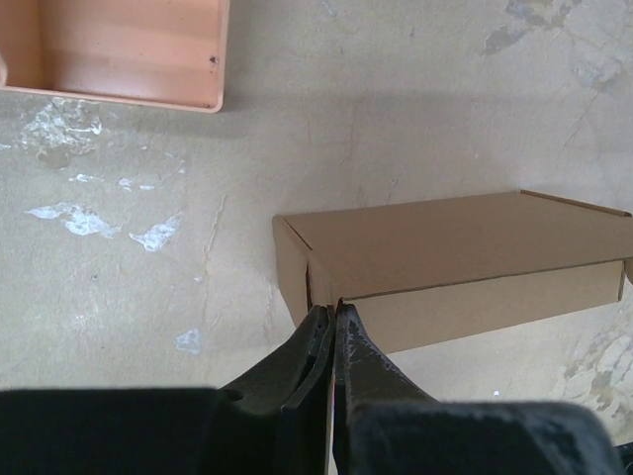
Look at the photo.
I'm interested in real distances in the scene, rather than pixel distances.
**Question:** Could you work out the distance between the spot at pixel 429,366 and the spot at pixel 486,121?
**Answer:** roughly 18.6 cm

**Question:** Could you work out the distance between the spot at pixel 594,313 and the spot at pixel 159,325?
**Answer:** roughly 35.1 cm

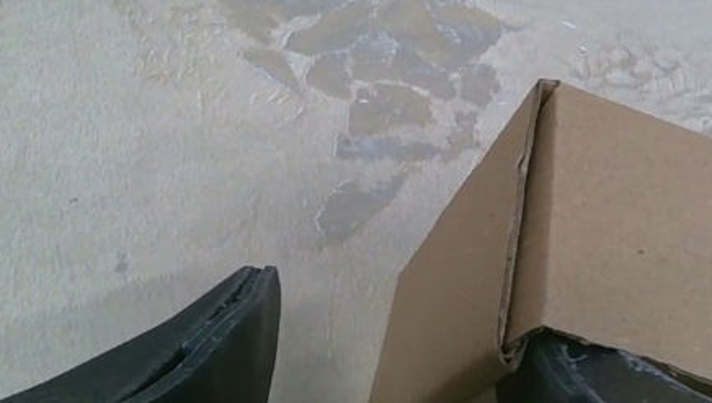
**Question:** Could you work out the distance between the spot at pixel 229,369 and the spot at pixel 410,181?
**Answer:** roughly 11.5 cm

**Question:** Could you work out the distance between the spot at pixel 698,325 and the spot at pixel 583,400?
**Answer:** roughly 2.8 cm

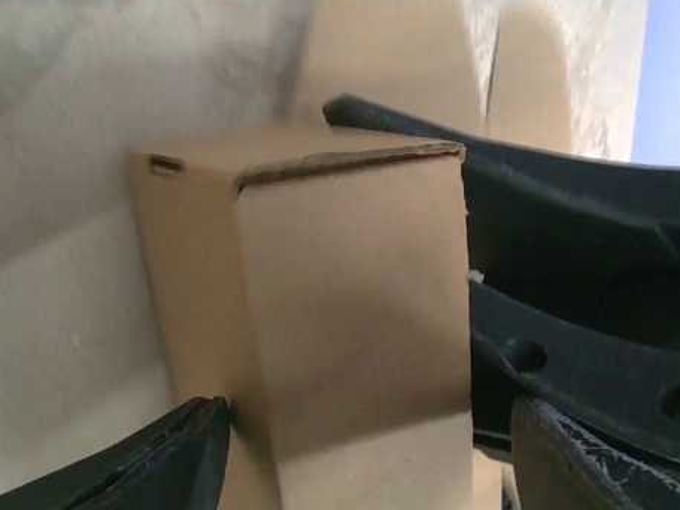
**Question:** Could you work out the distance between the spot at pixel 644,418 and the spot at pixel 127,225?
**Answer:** roughly 15.5 cm

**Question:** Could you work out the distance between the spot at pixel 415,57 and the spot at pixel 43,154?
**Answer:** roughly 17.9 cm

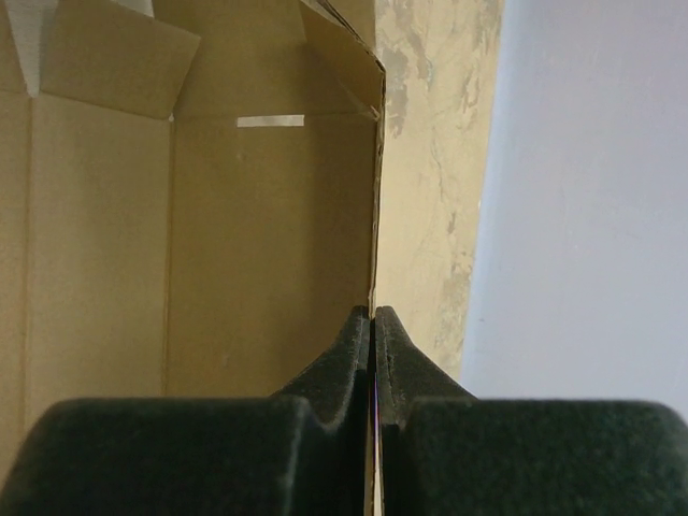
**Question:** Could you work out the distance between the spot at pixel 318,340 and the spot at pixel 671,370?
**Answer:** roughly 47.1 cm

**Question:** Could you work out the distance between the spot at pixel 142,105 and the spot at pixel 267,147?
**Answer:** roughly 5.5 cm

